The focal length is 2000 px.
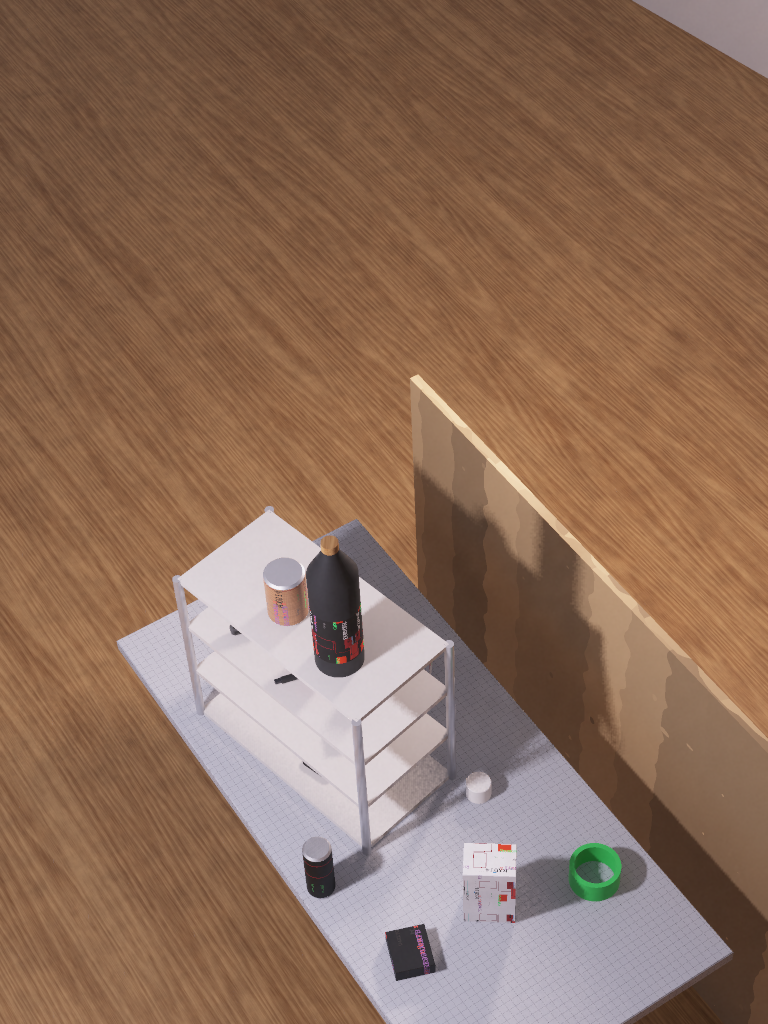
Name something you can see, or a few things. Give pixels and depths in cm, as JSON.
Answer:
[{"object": "box", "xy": [489, 882], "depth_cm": 352.2}, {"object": "bottle", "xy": [335, 610], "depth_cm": 334.8}]

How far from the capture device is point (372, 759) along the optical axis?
12.124 feet

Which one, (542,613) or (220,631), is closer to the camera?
(220,631)

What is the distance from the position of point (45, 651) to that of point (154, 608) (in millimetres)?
287

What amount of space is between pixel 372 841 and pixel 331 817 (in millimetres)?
95

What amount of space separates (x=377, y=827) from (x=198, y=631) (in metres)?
0.50

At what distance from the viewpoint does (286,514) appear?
5.16 meters

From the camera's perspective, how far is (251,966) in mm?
4302

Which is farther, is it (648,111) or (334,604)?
(648,111)

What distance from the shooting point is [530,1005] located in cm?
351.3

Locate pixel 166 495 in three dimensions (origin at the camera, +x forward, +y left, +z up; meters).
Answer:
(5.215, 0.566, 0.043)

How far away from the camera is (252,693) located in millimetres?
3805

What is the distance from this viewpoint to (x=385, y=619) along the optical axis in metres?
3.57

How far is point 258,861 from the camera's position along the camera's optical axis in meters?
4.47

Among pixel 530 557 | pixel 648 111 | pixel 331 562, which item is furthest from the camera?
pixel 648 111

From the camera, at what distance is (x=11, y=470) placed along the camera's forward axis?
208.47 inches

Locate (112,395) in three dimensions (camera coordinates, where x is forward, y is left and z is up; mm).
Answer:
(5467, 740, 318)

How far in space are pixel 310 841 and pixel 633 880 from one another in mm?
600
